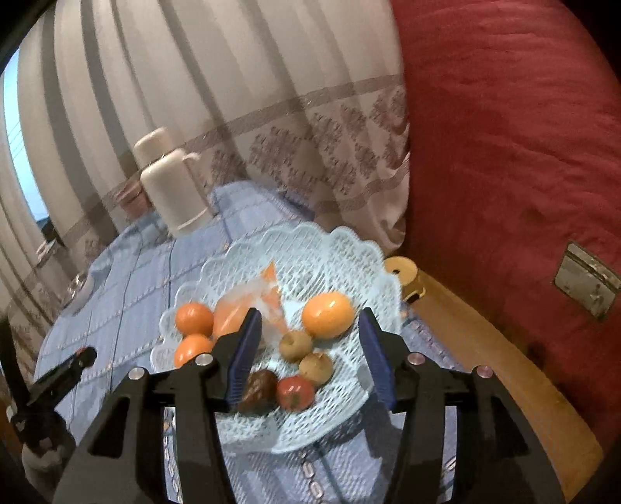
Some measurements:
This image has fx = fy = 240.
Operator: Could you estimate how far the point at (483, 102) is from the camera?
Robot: 48.7cm
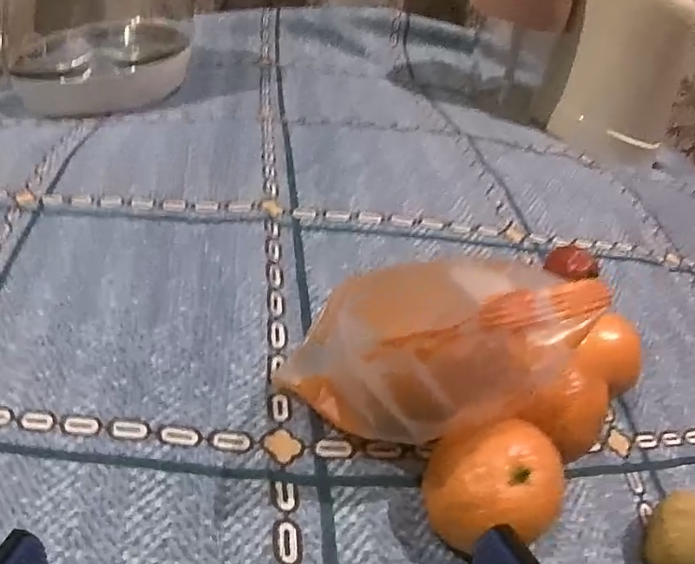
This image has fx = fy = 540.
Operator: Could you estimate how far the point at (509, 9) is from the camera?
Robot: 38.6cm
